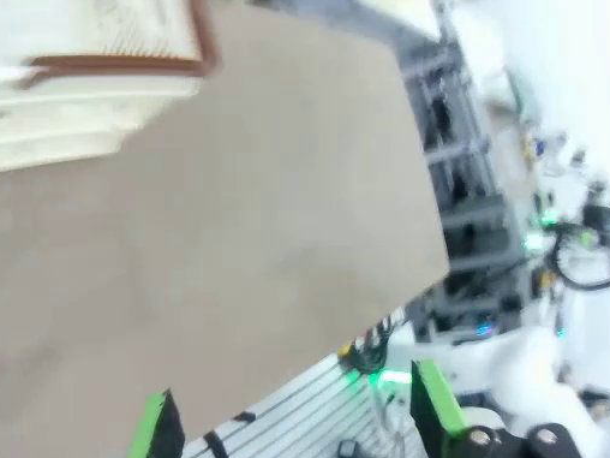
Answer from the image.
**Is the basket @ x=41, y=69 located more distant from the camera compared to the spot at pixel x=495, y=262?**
No.

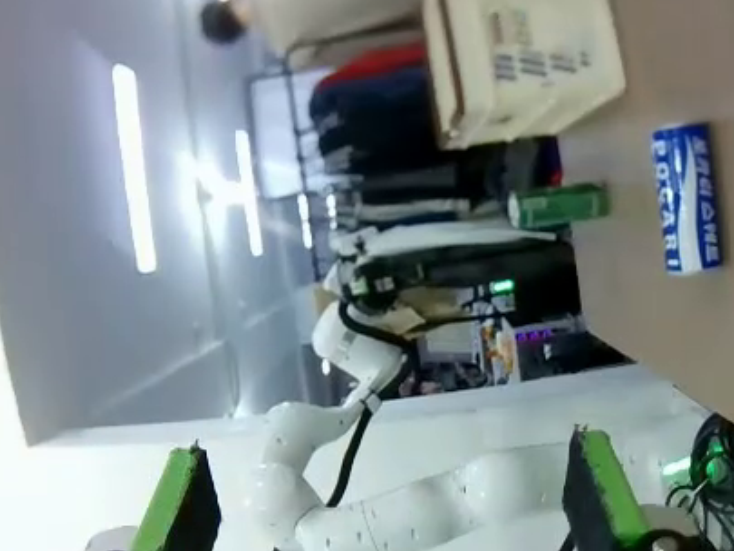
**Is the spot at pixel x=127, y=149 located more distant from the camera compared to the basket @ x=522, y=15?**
Yes.

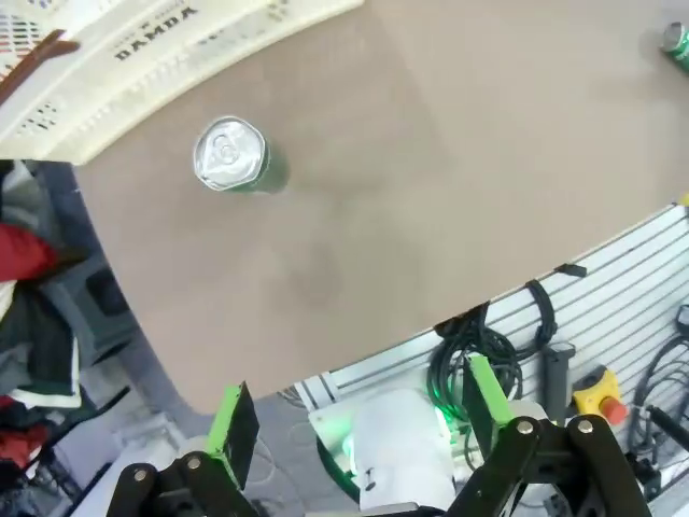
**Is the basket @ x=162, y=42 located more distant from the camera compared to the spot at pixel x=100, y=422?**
No.

